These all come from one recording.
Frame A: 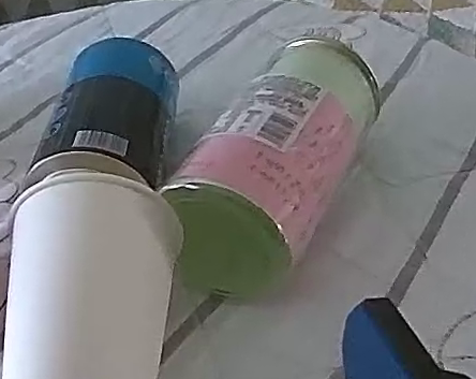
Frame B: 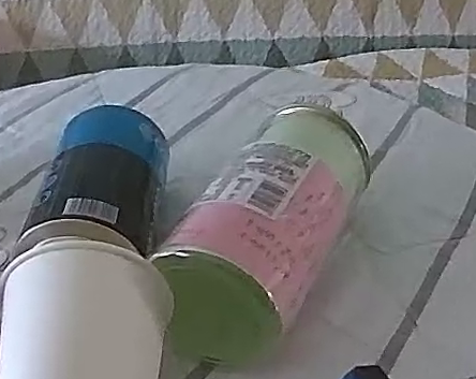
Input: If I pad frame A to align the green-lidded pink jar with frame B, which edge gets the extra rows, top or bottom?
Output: Top.
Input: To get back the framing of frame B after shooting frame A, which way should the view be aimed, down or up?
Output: Up.
